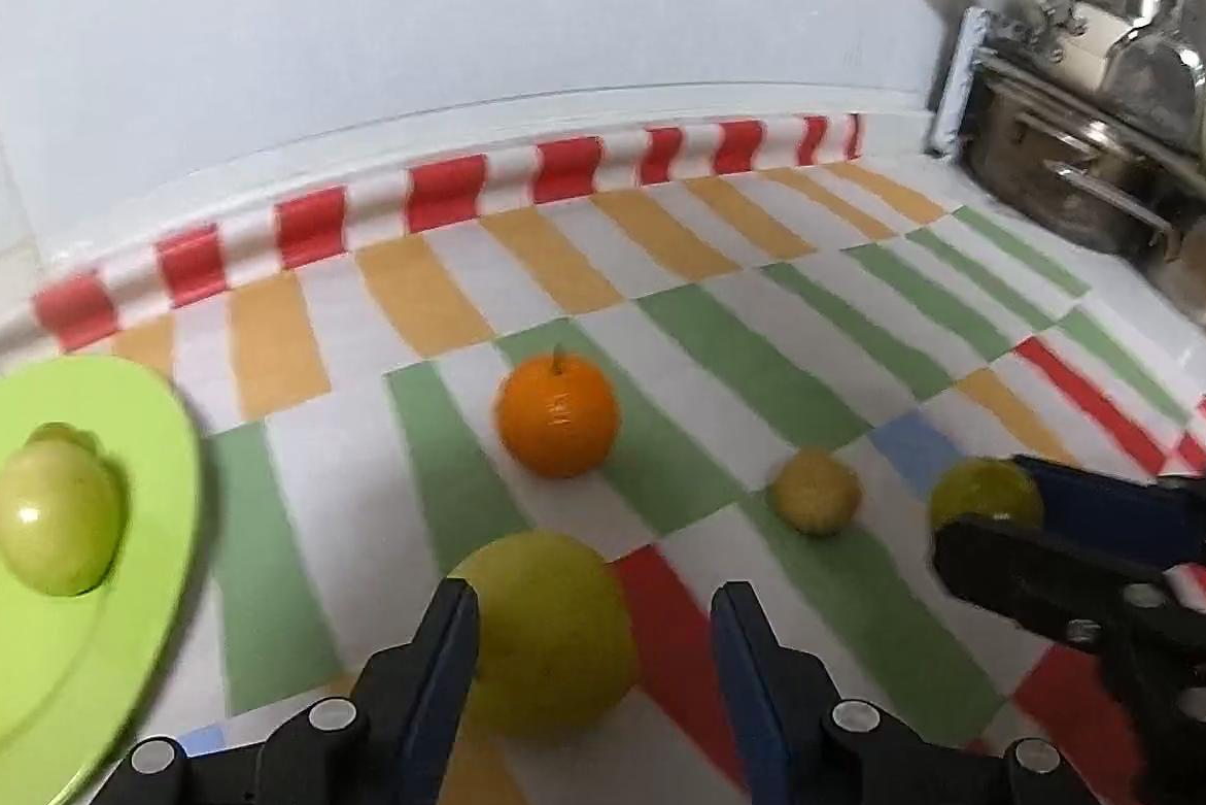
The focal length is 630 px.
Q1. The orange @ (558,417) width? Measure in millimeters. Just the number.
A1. 41

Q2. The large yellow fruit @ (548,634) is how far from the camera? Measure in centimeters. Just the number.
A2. 11.9

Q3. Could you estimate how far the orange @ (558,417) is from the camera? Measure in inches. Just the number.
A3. 7.6

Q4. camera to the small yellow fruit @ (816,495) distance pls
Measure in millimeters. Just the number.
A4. 184

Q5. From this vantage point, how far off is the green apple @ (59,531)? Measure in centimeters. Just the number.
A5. 13.6

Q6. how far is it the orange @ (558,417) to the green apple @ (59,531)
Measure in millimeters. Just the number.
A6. 162

